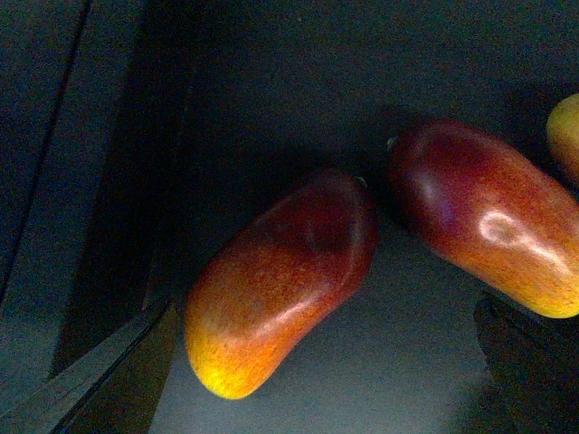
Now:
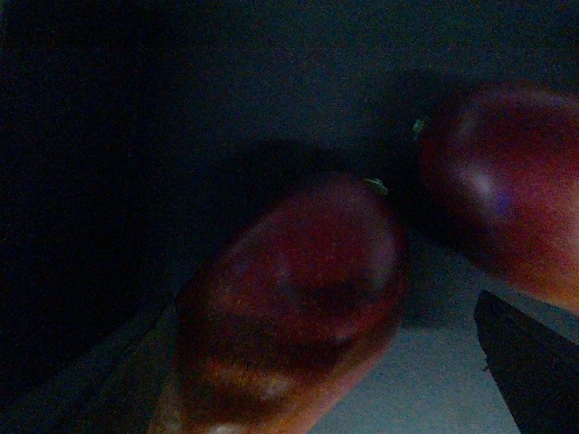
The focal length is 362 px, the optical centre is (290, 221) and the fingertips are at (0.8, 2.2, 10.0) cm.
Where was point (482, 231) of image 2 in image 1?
[422, 214]
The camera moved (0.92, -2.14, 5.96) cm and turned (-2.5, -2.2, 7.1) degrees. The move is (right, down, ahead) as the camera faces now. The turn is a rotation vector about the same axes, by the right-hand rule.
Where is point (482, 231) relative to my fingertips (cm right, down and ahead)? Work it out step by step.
Same point in image 1: (422, 214)
Lens distortion: small
With the camera's turn undone = (422, 214) rotated by (2.5, 2.2, -7.1) degrees = (435, 181)
Shift in y = 181 - 231 = -50 px
Pixels from centre = 181 - 221 = -40 px
Depth = (focal length · move down - pixels from centre · move ahead) / shift = (362 · (-2.14) - (-40) · 5.96) / (-50) = (-774.68 - (-238.4)) / (-50) = -536.28 / (-50) = 10.7 cm
Right of the camera = (x - centre x) · depth / focal length = (482 - 290) · 10.7 / 362 = 5.7 cm
Down from the camera = (y - centre y) · depth / focal length = (231 - 221) · 10.7 / 362 = 0.3 cm
From the fingertips = (right, down, depth) - fingertips = (5.7, 0.3, 10.7) - (0.8, 2.2, 10.0) = (4.9, -1.9, 0.7) cm
Between the fingers? no
